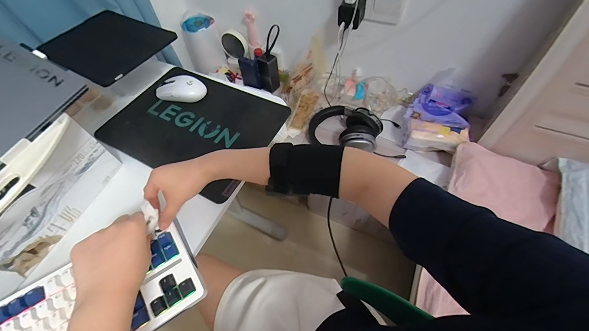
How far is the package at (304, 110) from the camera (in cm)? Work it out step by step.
Edges: (313, 89), (290, 137)
Actual span ≈ 16.1 cm
Span in pixels = √((313 − 290)² + (137 − 89)²) = 53 px
Focal length ≈ 260 px
Depth = focal length × actual span / span in pixels = 260 × 16.1 / 53 = 79.0 cm
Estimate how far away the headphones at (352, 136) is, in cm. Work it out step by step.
Edges: (309, 121), (381, 132)
Actual span ≈ 22.6 cm
Span in pixels = √((381 − 309)² + (132 − 121)²) = 73 px
Depth = focal length × actual span / span in pixels = 260 × 22.6 / 73 = 80.5 cm
